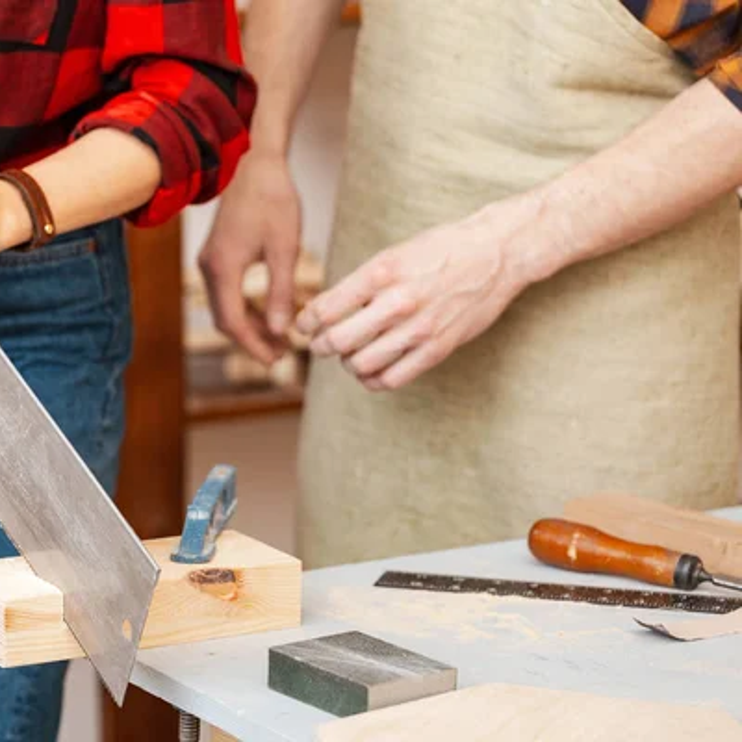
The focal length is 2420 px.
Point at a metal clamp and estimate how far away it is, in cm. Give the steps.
Location: (206, 516)
Opposite edges: (186, 562), (229, 466)
Span in pixels = √((229 − 186)² + (562 − 466)²) = 105 px
True span ≈ 6.6 cm
Depth = focal length × true span ÷ span in pixels = 2420 × 6.6 ÷ 105 = 152.1 cm
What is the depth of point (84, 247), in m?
1.73
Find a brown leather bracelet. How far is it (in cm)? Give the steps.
Location: (32, 204)
Opposite edges: (13, 169), (49, 240)
Span in pixels = √((49 − 13)² + (240 − 169)²) = 80 px
True span ≈ 5.2 cm
Depth = focal length × true span ÷ span in pixels = 2420 × 5.2 ÷ 80 = 157.3 cm
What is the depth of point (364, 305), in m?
1.86
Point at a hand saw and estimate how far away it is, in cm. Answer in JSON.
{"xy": [10, 444], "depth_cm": 147.7}
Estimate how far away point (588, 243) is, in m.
1.81
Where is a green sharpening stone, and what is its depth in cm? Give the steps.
Location: (355, 674)
Opposite edges: (268, 668), (455, 679)
Span in pixels = √((455 − 268)² + (679 − 668)²) = 187 px
True span ≈ 10.6 cm
Depth = focal length × true span ÷ span in pixels = 2420 × 10.6 ÷ 187 = 137.2 cm
